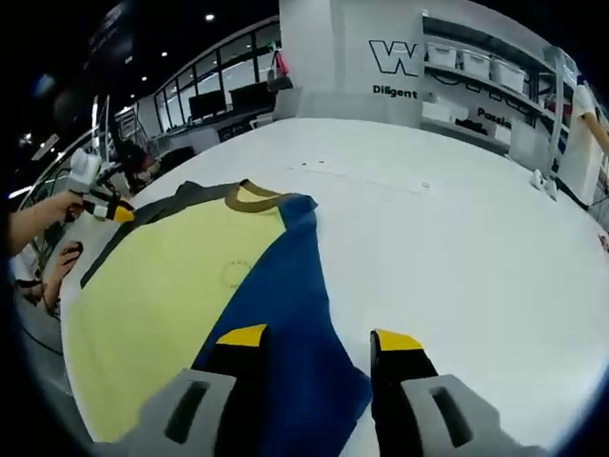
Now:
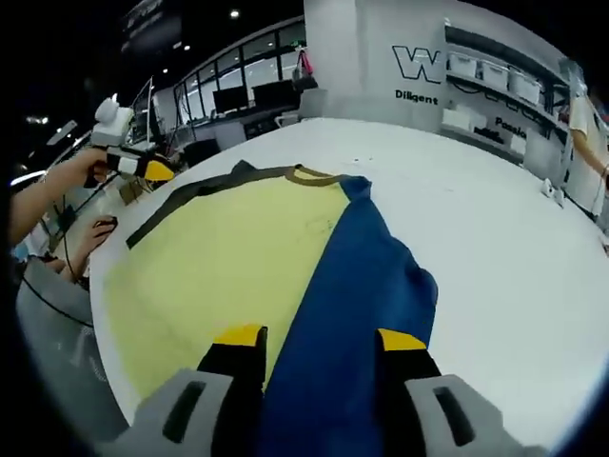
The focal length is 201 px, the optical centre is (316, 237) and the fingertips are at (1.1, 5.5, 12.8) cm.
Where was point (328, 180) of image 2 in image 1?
[268, 203]
